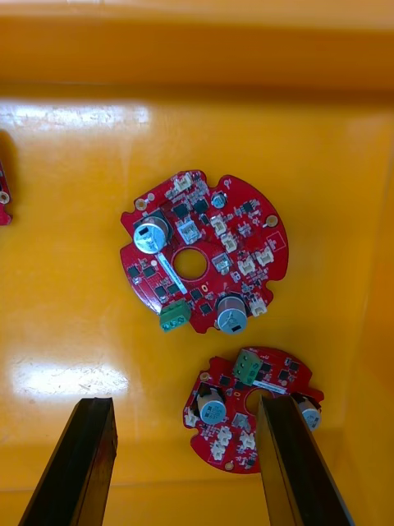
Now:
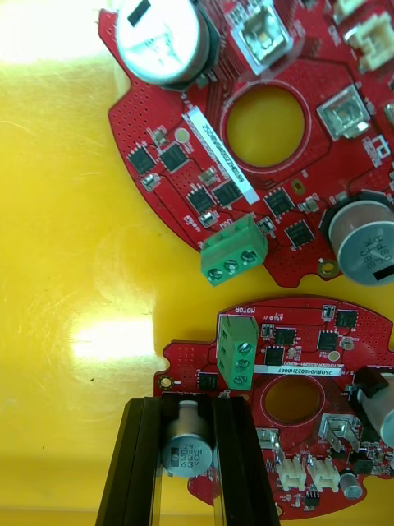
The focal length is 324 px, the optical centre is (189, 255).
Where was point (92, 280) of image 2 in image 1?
[98, 327]
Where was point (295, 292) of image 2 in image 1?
[205, 336]
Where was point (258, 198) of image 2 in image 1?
[187, 291]
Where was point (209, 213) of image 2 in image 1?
[164, 296]
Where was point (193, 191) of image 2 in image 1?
[157, 286]
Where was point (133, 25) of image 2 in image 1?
[141, 234]
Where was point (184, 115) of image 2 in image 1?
[155, 255]
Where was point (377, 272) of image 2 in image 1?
[232, 328]
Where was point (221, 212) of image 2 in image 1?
[169, 296]
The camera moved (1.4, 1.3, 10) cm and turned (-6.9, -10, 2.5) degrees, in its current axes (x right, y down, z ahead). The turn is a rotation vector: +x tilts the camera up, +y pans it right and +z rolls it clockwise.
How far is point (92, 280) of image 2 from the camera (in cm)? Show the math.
Match in image 1: (98, 327)
Lens distortion: small
Corrected for the turn = (98, 327) rotated by (6.9, 10, -2.5) degrees = (160, 288)
Parallax in x = 160 − 92 = 68 px
Pixels from centre = 160 − 189 = -29 px
Depth = (focal length × move right − pixels from centre × move ahead) ÷ parallax = (324 × 1.4 − (-29) × 10) ÷ 68 = (453.6 − (-290)) ÷ 68 = 743.6 ÷ 68 = 10.9 cm
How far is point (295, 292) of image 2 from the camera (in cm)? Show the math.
Match in image 1: (205, 336)
Lens distortion: small
Corrected for the turn = (205, 336) rotated by (6.9, 10, -2.5) degrees = (265, 295)
Parallax in x = 265 − 295 = -30 px
Pixels from centre = 265 − 189 = 76 px
Depth = (focal length × move right − pixels from centre × move ahead) ÷ parallax = (324 × 1.4 − 76 × 10) ÷ (-30) = (453.6 − 760) ÷ (-30) = -306.4 ÷ (-30) = 10.2 cm
